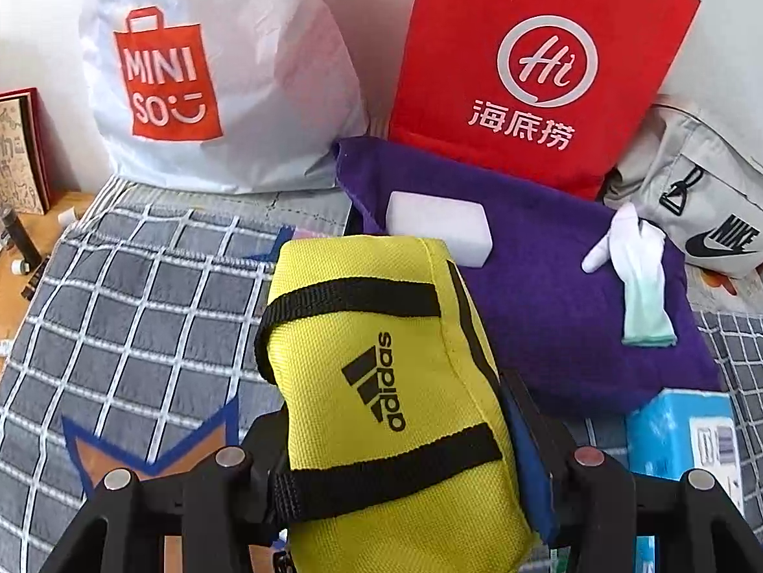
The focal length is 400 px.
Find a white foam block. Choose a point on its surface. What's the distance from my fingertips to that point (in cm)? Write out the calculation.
Where the fingertips would meet: pixel (407, 382), depth ≈ 13.1 cm
White foam block: pixel (416, 215), depth ≈ 30.8 cm
Forward = object depth − fingertip depth = 30.8 − 13.1 = 17.7 cm
Right of the fingertips ≈ 0.7 cm
Down from the fingertips ≈ -8.4 cm
Straight-line distance = √(forward² + right² + down²) = √(17.7² + 0.7² + (-8.4)²) = 19.6 cm
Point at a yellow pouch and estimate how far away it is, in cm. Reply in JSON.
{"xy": [399, 499], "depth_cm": 7.6}
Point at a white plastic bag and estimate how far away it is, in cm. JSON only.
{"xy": [222, 80], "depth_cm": 20.8}
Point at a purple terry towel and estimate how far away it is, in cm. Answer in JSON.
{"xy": [553, 320], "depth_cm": 31.4}
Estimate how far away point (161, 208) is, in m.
0.293
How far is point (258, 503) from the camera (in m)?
0.067
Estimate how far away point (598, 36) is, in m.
0.248
